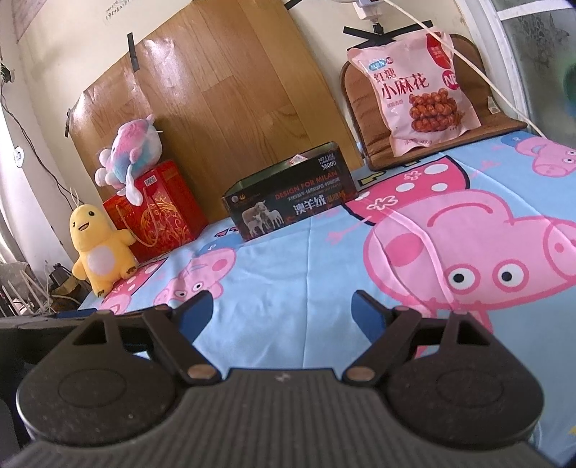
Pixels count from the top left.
distance from camera to point (413, 198)? I'd say 0.306 m.
Distance of point (206, 274) from the lens? The camera is 0.390 m from point (206, 274).
What's the range from the camera to point (279, 143)? It's roughly 0.581 m from the lens.
How far does the camera sit from point (183, 99)? That's 0.549 m.
If I'm looking through this camera, how far away is point (289, 26)? 0.440 m, roughly.
